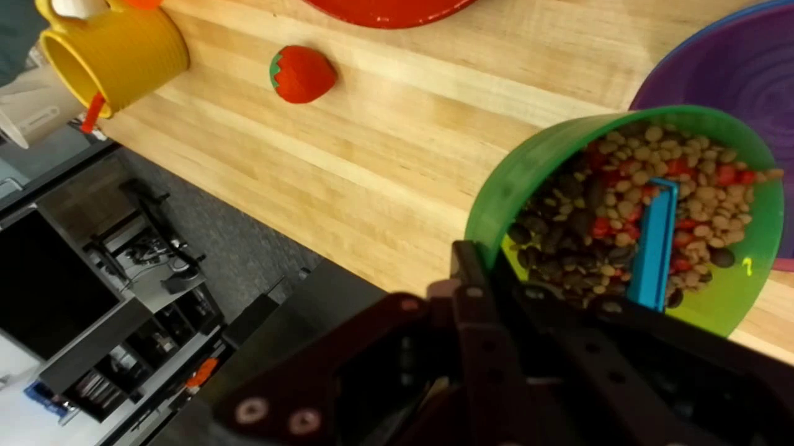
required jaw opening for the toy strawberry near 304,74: 5 centimeters
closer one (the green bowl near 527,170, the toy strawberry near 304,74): the green bowl
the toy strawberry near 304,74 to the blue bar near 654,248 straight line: 28 centimeters
